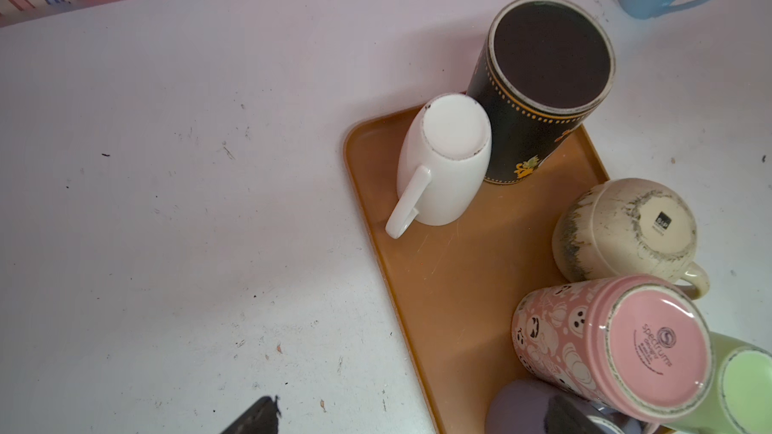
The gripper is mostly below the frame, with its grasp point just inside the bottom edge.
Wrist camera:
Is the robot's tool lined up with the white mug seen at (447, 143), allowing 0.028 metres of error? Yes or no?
No.
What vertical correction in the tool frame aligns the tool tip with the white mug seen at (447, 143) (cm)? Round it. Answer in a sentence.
For the arm to point straight at the white mug seen at (447, 143), its up/down shift in the gripper's frame is 6 centimetres up.
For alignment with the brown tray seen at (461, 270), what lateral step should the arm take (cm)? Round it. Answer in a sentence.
The TCP must translate sideways to align with the brown tray seen at (461, 270), by 5 centimetres right.
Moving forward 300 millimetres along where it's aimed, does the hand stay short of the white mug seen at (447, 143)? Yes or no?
No.
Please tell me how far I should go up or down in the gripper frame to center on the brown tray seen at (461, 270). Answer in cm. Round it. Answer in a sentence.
For the arm to point straight at the brown tray seen at (461, 270), its up/down shift in the gripper's own frame is 6 centimetres down.
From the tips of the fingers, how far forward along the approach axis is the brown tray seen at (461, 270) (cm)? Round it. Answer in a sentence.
The brown tray seen at (461, 270) lies ahead of the gripper tips, along the gripper axis, by 19 centimetres.
